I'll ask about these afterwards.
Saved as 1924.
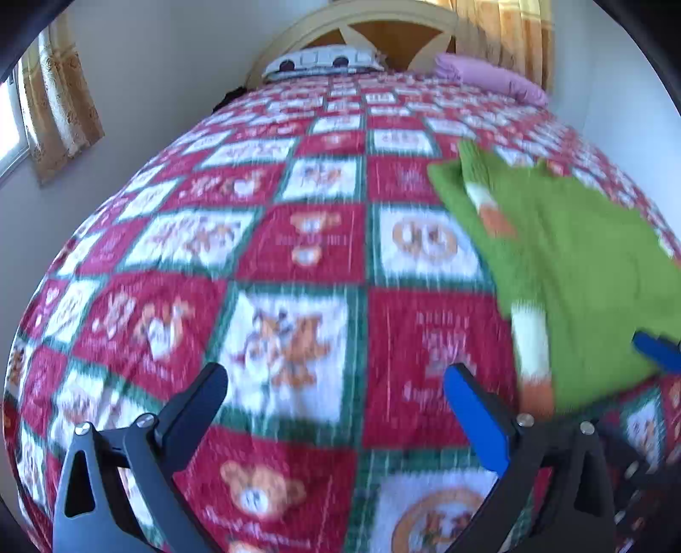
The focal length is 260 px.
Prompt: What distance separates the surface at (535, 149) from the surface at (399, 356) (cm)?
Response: About 49 cm, straight-line.

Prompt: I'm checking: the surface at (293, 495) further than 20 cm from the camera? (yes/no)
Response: No

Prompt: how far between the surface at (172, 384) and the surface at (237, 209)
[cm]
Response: Around 17 cm.

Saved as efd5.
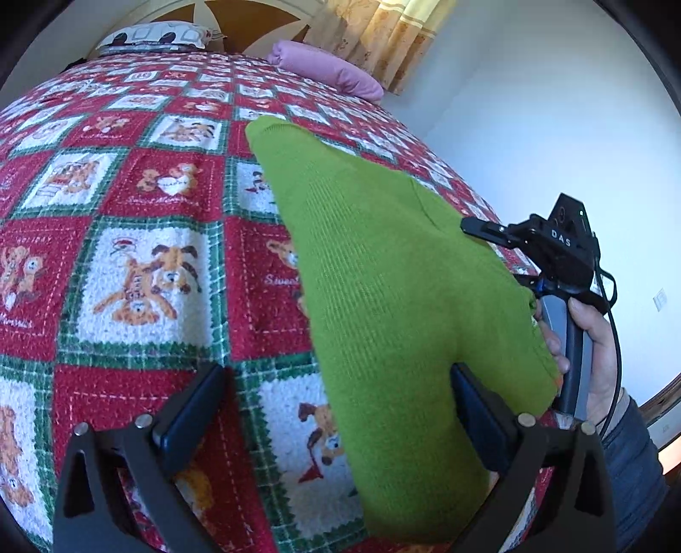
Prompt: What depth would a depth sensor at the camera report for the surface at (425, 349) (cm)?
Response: 10 cm, roughly.

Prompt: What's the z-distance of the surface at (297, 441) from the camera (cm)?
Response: It's roughly 10 cm from the lens.

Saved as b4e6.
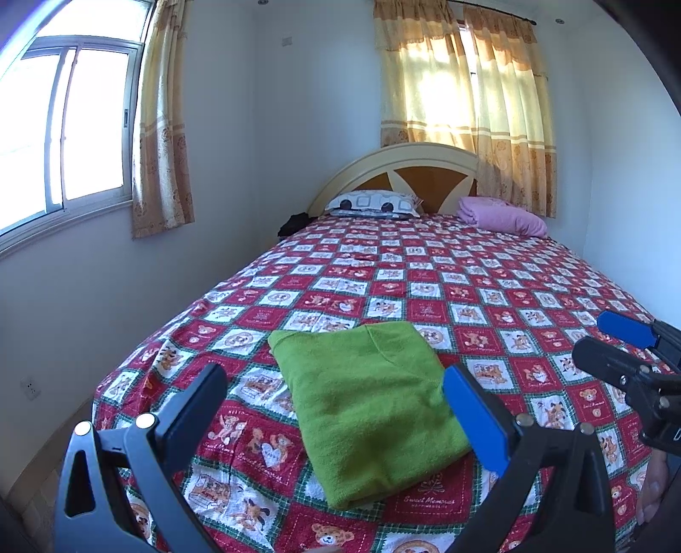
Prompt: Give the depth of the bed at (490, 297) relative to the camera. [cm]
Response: About 56 cm from the camera.

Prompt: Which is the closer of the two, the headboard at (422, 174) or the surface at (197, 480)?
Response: The surface at (197, 480).

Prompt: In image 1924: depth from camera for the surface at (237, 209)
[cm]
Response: Somewhere near 23 cm.

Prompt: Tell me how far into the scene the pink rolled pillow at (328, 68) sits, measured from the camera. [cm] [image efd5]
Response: It's 80 cm away.

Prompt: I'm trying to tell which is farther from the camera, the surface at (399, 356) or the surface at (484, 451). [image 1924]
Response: The farther one is the surface at (399, 356).

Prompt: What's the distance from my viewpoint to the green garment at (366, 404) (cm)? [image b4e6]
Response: 26 cm.

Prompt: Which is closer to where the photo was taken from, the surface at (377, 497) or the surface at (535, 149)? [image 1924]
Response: The surface at (377, 497) is closer to the camera.

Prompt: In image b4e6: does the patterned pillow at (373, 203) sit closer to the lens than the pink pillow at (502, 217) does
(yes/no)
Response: No

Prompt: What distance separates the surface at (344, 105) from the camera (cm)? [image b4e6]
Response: Roughly 164 cm.

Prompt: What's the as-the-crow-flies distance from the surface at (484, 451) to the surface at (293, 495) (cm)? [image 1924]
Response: I'd say 8 cm.

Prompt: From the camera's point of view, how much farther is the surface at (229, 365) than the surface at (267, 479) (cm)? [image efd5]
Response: That's about 2 cm.

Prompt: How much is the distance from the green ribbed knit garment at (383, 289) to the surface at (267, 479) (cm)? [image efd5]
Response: 9 cm or so.

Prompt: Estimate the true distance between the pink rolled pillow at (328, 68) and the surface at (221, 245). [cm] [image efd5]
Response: Roughly 111 cm in a straight line.

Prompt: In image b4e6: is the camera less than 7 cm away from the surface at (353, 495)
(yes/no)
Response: No

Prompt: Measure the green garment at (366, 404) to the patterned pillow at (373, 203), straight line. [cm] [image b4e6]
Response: 146 cm

